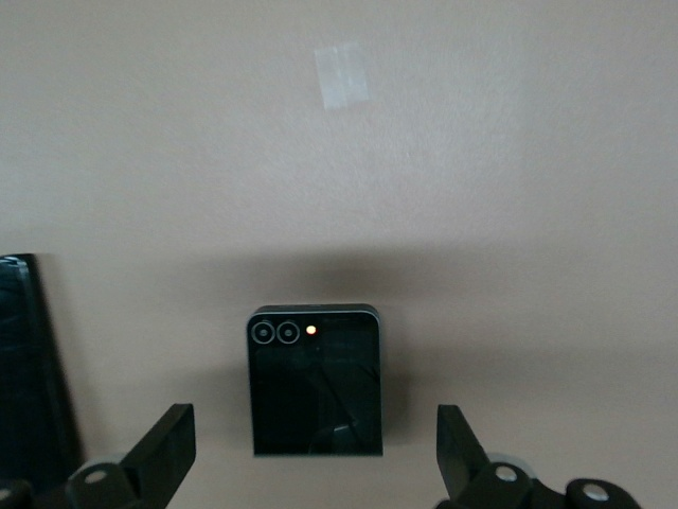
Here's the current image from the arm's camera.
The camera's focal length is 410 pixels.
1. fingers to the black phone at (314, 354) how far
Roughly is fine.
From the fingertips, the distance to the black phone at (314, 354) comes to 5 cm.
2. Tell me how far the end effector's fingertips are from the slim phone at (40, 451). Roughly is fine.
The gap between the jaw tips and the slim phone at (40, 451) is about 19 cm.
